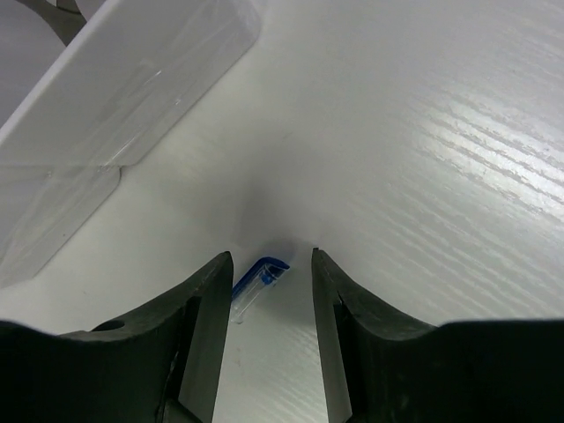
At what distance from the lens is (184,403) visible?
0.249 ft

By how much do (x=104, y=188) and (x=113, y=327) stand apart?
0.325 feet

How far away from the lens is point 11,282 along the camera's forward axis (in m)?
0.167

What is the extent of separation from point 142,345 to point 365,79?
12.0cm

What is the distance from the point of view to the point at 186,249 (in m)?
0.161

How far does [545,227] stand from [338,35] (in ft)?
0.345

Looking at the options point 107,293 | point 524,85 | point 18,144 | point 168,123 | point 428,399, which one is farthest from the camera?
point 107,293

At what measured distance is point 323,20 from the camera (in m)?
0.134

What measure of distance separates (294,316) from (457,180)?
8.7 cm

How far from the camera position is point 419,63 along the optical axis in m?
0.128

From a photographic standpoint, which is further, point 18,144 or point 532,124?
point 532,124

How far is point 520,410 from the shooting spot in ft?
0.095

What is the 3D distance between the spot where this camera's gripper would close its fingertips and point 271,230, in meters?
0.012

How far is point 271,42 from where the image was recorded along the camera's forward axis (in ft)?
0.457

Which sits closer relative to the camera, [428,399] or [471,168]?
[428,399]

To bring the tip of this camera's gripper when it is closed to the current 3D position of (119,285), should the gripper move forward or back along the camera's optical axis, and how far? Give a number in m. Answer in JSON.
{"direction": "forward", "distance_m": 0.023}

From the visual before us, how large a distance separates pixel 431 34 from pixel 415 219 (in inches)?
2.70

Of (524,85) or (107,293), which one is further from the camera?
(107,293)

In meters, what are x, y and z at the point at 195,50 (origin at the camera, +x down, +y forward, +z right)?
(-0.054, 0.115, -0.029)

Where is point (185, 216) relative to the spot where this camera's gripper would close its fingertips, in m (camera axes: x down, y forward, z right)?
(-0.018, 0.009, -0.040)

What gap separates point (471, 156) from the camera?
12.8cm

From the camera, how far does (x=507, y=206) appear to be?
12.8 centimetres

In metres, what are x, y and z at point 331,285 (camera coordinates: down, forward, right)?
(0.021, 0.100, 0.014)

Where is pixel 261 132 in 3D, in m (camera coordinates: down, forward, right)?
(-0.034, 0.145, -0.009)

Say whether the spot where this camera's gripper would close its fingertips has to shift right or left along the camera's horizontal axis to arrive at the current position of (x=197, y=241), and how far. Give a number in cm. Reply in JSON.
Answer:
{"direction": "left", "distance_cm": 3.4}

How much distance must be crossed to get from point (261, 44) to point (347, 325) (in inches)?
4.59

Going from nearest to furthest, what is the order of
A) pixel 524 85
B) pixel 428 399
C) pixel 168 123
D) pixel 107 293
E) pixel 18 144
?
pixel 428 399
pixel 18 144
pixel 524 85
pixel 168 123
pixel 107 293
